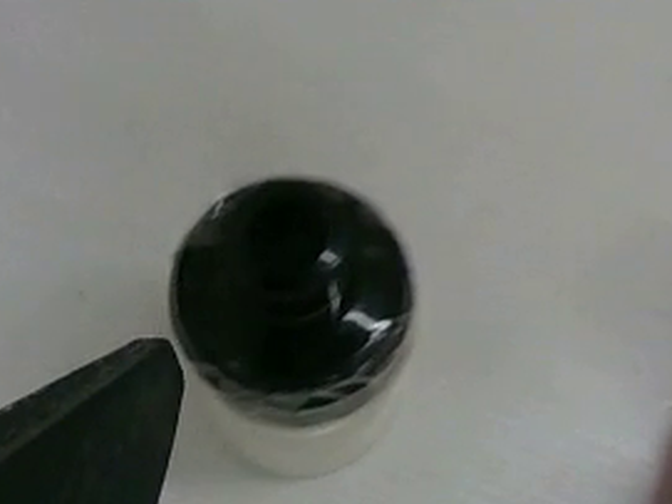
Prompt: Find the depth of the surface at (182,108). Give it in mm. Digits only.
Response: 371

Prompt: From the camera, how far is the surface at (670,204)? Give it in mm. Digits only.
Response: 364

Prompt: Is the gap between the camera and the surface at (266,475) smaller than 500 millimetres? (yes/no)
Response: Yes

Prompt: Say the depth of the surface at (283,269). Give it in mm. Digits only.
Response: 203

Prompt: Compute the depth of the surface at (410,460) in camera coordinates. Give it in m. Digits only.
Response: 0.328

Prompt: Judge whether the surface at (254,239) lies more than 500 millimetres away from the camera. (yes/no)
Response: No

